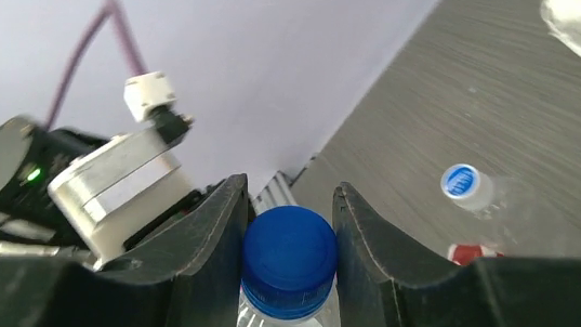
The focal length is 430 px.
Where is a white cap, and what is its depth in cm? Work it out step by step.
Pixel: (465, 184)
Endpoints: (457, 203), (478, 171)
Apparent span = √((478 - 457)² + (203 - 171)²) = 38 px
Real span ≈ 2.9 cm
Distance from the camera = focal length × real span / apparent span = 430 × 2.9 / 38 = 32.8 cm
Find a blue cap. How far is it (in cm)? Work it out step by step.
Pixel: (290, 243)
Endpoints: (289, 206), (289, 318)
Apparent span = 318 - 206 = 112 px
Real span ≈ 3.3 cm
Distance from the camera = focal length × real span / apparent span = 430 × 3.3 / 112 = 12.7 cm
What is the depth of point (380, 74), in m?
0.833
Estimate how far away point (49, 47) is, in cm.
69.6
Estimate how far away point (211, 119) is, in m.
0.839
